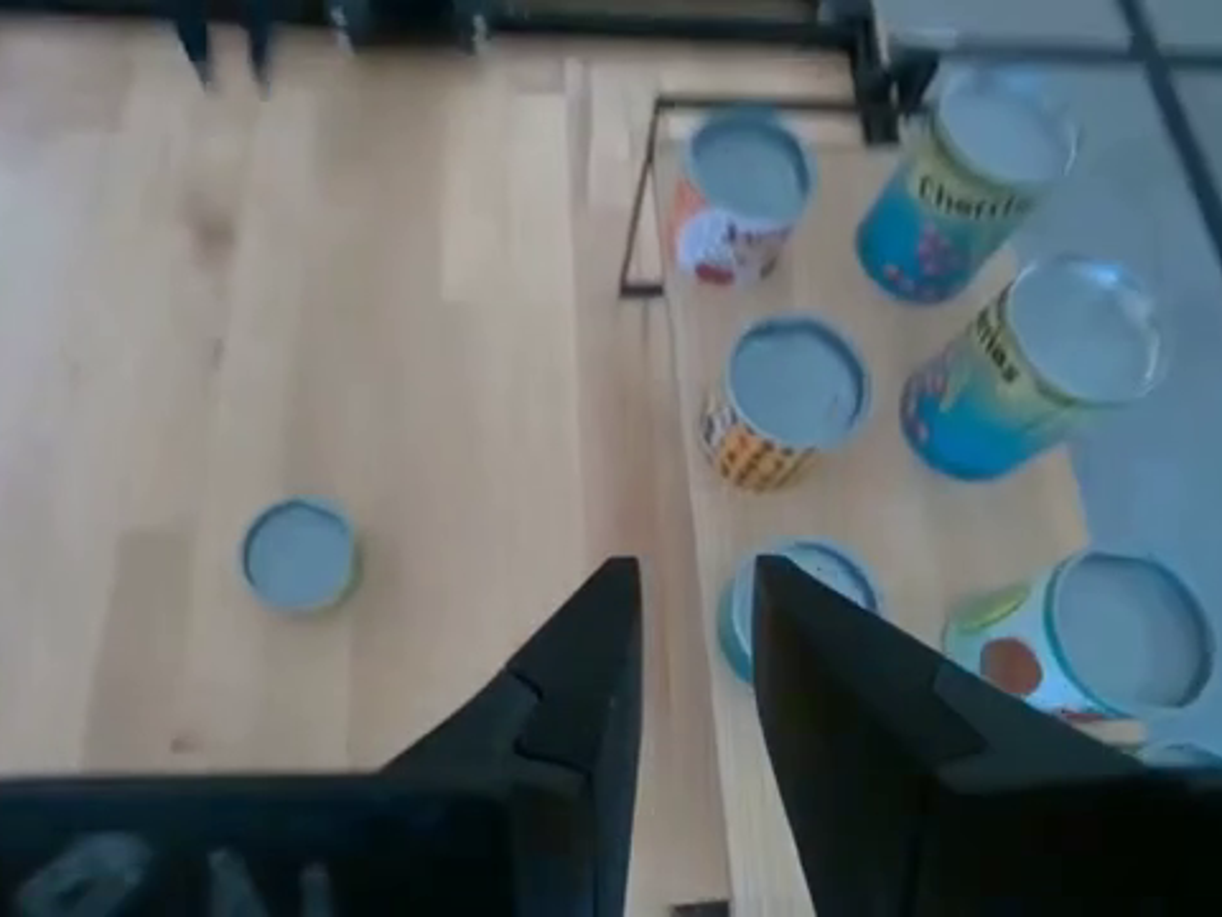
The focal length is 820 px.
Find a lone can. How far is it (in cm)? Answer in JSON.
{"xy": [299, 554], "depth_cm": 47.8}
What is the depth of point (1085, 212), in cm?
176.8
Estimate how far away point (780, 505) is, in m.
0.391
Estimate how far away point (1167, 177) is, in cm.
183.9
